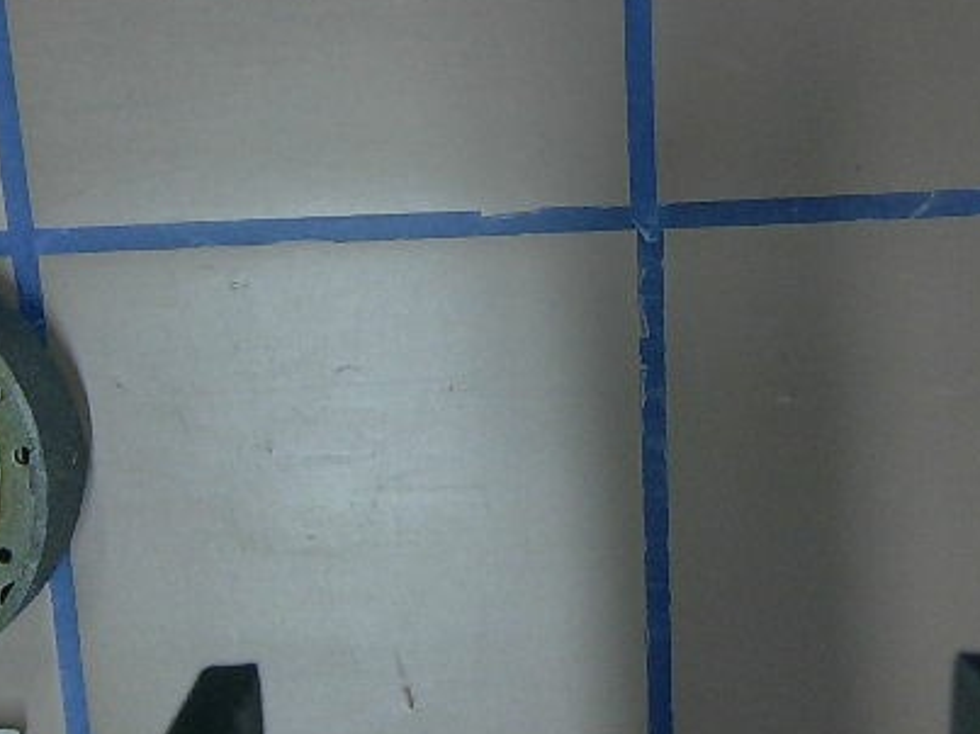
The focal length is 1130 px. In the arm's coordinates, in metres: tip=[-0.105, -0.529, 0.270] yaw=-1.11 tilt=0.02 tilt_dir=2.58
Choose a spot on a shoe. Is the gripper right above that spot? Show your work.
Shoe: at (8, 472)
Spot straight below the gripper: (562, 340)
Gap right in the image ≈ -0.211 m
Gap up in the image ≈ -0.044 m
Image right, in the arm's axes = (cos(yaw), sin(yaw)) = (cos(-1.11), sin(-1.11)) = (0.445, -0.896)
Image up, in the arm's axes = (-sin(yaw), cos(yaw)) = (0.896, 0.445)
Move = gap right × image right + gap up × image up = -0.211 × (0.445, -0.896) + (-0.044) × (0.896, 0.445) = (-0.133, 0.169) m
Target = tip + move = (-0.105, -0.529) + (-0.133, 0.169) = (-0.238, -0.360) m
Length of the move = √((-0.133)² + 0.169²) = 0.215 m
Lined up (within 0.02 m)? 0.215 ≥ 0.02, so no
